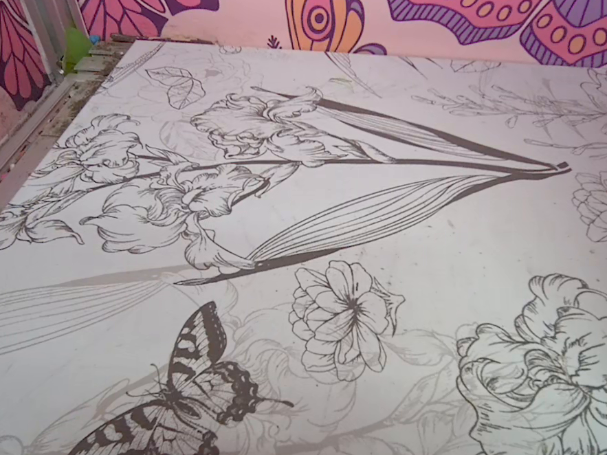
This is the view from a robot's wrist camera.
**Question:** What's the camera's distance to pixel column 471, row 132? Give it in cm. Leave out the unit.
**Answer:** 32.1

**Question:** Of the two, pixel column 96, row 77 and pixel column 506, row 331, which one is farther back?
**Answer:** pixel column 96, row 77

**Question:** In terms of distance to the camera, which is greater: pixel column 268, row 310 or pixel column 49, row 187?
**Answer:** pixel column 49, row 187

